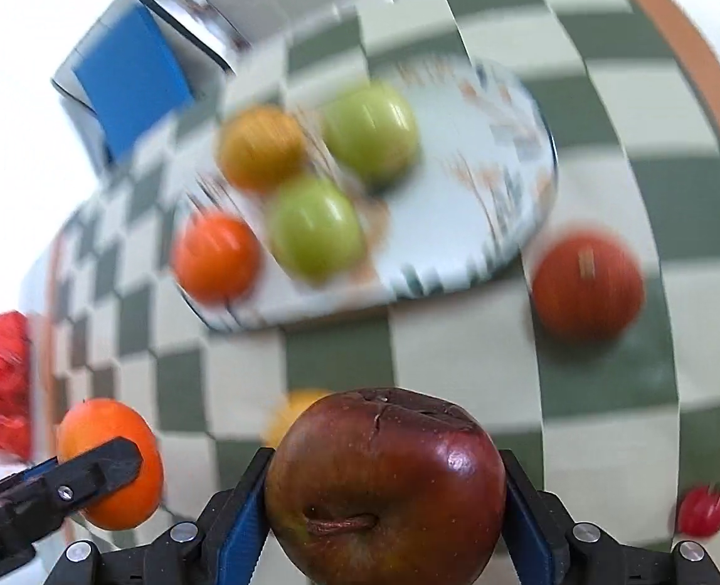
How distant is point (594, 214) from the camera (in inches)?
7.19

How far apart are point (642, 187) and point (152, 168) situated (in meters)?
0.464

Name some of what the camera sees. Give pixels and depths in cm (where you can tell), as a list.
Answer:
- orange (106,424): 14.2 cm
- plate (512,192): 19.6 cm
- yellow citrus (295,409)
- small tomato (700,508)
- dark red apple (386,501): 6.9 cm
- reddish-brown round fruit (587,286): 13.9 cm

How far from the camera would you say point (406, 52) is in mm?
263

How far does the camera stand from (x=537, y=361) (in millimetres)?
182

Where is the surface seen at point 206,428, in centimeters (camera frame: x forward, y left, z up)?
(27.2, 12.2, -10.2)

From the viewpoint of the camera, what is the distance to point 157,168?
385 millimetres

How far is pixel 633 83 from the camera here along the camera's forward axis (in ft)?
0.599

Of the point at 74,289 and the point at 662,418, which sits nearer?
the point at 662,418

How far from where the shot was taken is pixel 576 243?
0.147 meters

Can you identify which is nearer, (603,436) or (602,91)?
(603,436)

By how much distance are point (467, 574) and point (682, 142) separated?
25.6 centimetres

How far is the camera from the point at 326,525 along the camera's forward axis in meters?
0.071

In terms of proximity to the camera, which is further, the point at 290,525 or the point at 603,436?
the point at 603,436

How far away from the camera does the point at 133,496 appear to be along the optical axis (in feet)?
0.436

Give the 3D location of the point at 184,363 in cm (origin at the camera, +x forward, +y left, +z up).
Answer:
(29.7, 14.8, -5.5)

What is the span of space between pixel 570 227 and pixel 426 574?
0.610 feet

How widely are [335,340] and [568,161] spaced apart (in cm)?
17.8
